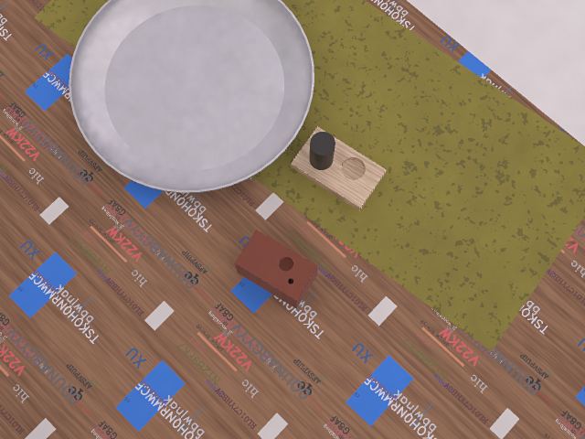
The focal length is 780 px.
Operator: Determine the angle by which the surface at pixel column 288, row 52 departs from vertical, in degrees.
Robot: 66°
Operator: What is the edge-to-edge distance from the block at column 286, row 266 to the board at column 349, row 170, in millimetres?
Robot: 87 mm
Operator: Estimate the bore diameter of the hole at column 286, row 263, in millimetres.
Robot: 15 mm
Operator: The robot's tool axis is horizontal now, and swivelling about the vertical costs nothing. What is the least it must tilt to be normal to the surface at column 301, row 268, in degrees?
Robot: 90°
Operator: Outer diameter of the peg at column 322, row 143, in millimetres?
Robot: 27 mm
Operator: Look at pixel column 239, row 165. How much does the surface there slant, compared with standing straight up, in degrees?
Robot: 67°
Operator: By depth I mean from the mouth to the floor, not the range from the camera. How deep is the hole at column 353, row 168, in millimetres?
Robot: 9 mm
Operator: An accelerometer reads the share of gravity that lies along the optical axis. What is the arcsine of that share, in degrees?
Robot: 74°
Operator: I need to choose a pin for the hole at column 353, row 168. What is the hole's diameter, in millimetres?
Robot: 27 mm
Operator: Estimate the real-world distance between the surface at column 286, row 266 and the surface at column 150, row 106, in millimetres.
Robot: 252 mm
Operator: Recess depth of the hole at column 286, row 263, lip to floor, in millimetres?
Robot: 8 mm
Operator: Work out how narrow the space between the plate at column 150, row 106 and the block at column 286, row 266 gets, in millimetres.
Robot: 61 mm
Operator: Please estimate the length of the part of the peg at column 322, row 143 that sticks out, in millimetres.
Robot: 47 mm
